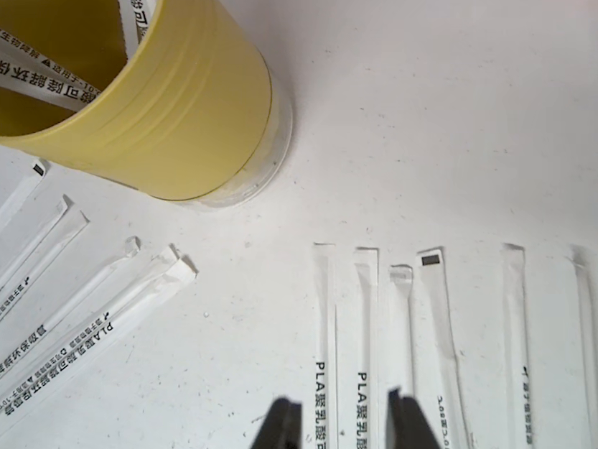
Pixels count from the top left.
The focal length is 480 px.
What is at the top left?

A yellow cup

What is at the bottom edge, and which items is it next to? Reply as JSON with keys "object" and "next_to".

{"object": "black gripper fingers", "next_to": "paper-wrapped straws"}

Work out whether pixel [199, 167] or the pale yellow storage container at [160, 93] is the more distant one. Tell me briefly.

Pixel [199, 167] is further away.

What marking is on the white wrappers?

They have black printed text, including Chinese characters and the letters PLA.

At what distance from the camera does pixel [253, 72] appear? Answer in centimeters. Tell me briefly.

Approximately 26.4 cm.

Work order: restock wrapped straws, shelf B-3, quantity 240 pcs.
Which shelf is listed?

The listed shelf is B-3.

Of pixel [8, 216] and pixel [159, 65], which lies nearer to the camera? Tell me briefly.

I'd say pixel [159, 65].

